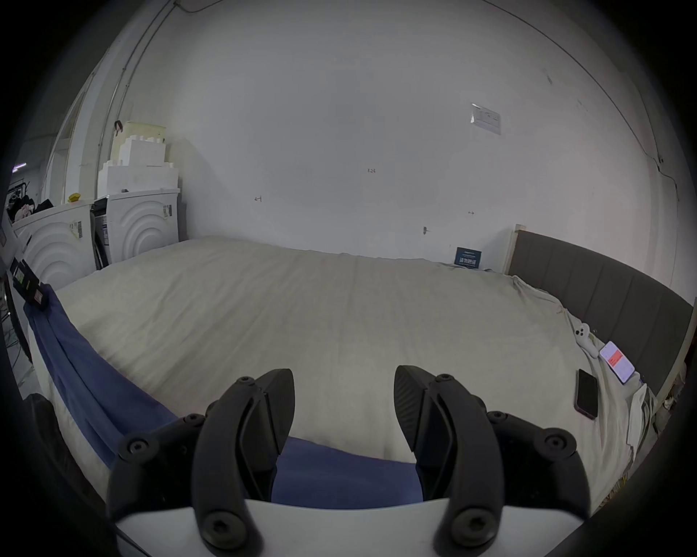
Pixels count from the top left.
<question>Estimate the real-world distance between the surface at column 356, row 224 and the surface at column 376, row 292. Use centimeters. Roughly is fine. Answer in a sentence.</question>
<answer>The real-world distance between the surface at column 356, row 224 and the surface at column 376, row 292 is approximately 59 centimeters.</answer>
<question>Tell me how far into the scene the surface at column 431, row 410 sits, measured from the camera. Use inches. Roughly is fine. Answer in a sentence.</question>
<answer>The camera sees the surface at column 431, row 410 at a depth of 3 inches.</answer>
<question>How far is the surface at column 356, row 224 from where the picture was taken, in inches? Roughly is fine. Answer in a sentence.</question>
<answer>From the viewpoint of this photo, the surface at column 356, row 224 is 43 inches away.</answer>
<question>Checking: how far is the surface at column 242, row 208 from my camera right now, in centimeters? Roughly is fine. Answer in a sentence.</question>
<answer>Relative to the camera, the surface at column 242, row 208 sits at a depth of 111 centimeters.</answer>
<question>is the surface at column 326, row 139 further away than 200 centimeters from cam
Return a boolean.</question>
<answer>false</answer>
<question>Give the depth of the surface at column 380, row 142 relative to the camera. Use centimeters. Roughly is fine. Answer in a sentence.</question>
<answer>Looking through the camera, the surface at column 380, row 142 is about 95 centimeters away.</answer>
